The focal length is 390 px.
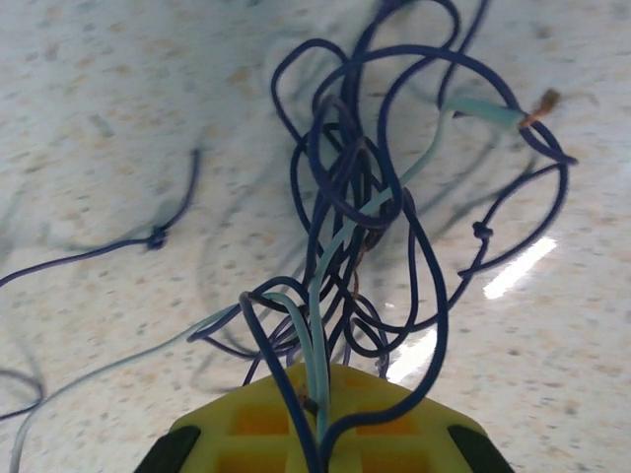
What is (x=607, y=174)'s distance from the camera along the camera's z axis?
0.101m

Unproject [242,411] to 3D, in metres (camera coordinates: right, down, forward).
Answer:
(-0.014, 0.031, 0.070)

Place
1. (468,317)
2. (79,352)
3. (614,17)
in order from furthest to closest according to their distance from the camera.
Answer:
(79,352) > (468,317) > (614,17)

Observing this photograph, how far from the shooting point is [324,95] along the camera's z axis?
0.104 metres

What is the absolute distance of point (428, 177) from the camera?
108mm

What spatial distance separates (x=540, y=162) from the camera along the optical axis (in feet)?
0.336

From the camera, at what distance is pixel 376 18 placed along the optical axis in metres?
0.098

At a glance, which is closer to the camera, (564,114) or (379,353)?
(564,114)

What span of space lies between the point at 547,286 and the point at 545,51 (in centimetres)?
6.3

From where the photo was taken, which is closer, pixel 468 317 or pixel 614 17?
pixel 614 17

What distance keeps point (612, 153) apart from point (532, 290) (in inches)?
1.65

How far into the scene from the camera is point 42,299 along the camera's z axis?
0.137m

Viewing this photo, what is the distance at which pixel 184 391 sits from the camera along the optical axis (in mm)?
141

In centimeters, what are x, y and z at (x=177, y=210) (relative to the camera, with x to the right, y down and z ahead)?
(-4.3, -0.9, 12.0)

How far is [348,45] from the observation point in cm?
10.1

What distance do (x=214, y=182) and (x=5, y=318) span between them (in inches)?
3.96

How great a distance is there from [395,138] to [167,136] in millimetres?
67

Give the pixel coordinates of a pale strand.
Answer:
(320, 326)
